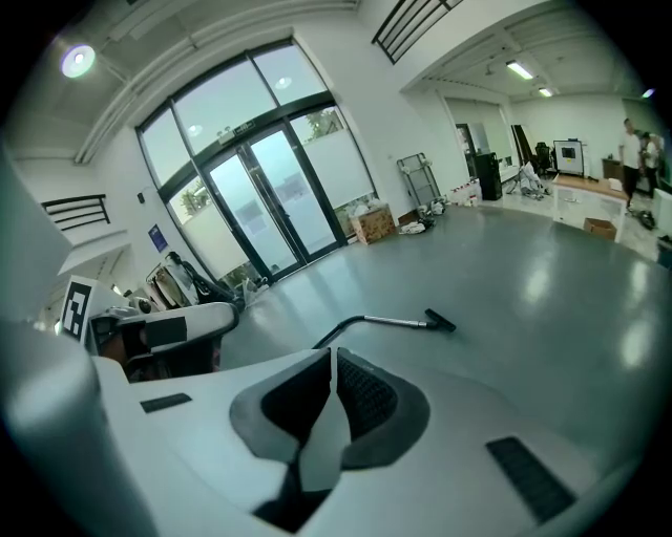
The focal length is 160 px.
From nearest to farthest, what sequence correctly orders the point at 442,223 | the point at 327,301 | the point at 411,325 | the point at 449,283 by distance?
the point at 411,325, the point at 449,283, the point at 327,301, the point at 442,223

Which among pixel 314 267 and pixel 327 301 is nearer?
pixel 327 301

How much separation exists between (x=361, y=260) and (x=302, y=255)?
115.2cm

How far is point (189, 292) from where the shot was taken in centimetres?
193.3

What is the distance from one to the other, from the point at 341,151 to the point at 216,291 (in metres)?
3.13

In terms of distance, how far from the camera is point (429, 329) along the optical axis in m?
0.90

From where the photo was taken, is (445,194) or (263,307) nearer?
(263,307)

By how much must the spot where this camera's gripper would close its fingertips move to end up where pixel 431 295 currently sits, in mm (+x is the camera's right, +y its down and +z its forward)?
(762, 131, 1026)

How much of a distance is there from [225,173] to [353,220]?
2276mm

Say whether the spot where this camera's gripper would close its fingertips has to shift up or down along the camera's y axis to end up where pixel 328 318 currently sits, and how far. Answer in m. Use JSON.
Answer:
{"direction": "down", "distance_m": 0.380}

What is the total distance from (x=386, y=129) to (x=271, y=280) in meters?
3.35

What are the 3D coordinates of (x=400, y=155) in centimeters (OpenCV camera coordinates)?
(112.7, -199.8, 226.0)

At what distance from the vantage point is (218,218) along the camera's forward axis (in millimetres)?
2261

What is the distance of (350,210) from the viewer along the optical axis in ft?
8.99

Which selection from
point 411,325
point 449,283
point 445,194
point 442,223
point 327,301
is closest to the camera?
point 411,325

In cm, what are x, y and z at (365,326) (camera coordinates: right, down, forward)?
(23.9, 42.4, 117.6)

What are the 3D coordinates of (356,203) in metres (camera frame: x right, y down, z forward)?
(0.389, -1.228, 2.725)

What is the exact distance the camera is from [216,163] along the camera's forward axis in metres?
1.93

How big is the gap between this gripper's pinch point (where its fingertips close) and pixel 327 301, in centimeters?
159.7

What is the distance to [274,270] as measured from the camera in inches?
110.27

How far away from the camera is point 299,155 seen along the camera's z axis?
86.06 inches

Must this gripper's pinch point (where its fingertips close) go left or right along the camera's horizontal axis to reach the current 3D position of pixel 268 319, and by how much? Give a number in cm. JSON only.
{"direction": "left", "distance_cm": 82.8}

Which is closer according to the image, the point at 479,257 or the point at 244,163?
the point at 479,257

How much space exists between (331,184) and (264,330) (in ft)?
8.03

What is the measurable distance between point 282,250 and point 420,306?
91.72 inches

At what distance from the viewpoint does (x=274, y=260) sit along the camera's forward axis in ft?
8.99

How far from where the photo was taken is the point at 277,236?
8.550 feet
